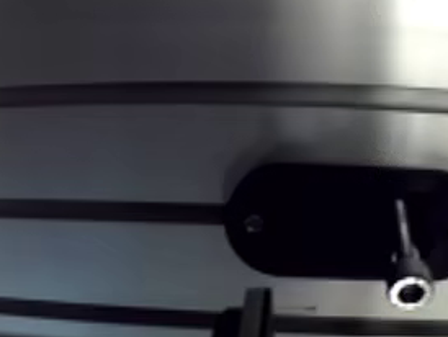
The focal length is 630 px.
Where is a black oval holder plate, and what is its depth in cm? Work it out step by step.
Pixel: (311, 220)
Opposite edges: (354, 279), (358, 168)
Size in pixels = sqrt((358 - 354)^2 + (279 - 168)^2) = 111 px
Physical size ≈ 4.4 cm
Distance from the camera = focal length * physical size / size in pixels = 630 * 4.4 / 111 = 25.0 cm
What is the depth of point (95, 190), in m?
0.252
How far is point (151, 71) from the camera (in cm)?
23.3
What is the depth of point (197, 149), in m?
0.245
